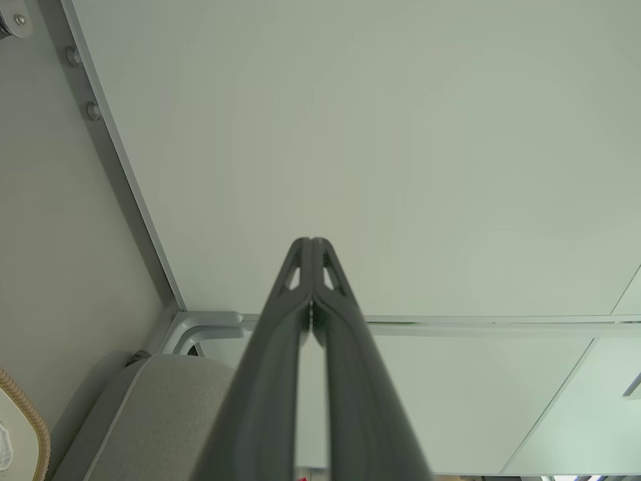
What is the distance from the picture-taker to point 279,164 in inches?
23.94

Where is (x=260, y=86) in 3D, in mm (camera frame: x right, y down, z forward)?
(-97, -252, 524)

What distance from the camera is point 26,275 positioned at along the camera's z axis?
0.473 m

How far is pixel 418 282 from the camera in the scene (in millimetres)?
772

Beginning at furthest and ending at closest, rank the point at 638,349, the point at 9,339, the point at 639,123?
the point at 638,349, the point at 639,123, the point at 9,339

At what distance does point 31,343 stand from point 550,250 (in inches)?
37.53

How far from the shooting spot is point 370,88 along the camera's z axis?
0.518 meters

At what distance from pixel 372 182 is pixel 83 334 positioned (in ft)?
2.020

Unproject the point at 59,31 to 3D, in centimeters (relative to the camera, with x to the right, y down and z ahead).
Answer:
(-45.3, -36.4, 51.7)

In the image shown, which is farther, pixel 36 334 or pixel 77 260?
pixel 77 260

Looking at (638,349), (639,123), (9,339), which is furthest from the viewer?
(638,349)

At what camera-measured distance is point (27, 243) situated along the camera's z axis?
472 mm

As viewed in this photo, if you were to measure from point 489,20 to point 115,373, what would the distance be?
3.045ft

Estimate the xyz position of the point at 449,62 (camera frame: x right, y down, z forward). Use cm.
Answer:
(19.2, -26.4, 48.6)

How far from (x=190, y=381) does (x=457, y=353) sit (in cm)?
66.9

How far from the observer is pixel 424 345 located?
0.882 meters

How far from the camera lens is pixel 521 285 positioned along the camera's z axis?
2.468 feet

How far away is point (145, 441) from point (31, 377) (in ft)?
0.676

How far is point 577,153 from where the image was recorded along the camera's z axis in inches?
21.83

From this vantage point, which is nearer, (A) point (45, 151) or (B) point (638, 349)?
(A) point (45, 151)

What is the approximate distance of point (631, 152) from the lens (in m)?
0.546

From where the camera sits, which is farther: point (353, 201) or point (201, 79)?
point (353, 201)

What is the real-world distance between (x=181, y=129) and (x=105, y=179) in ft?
0.726
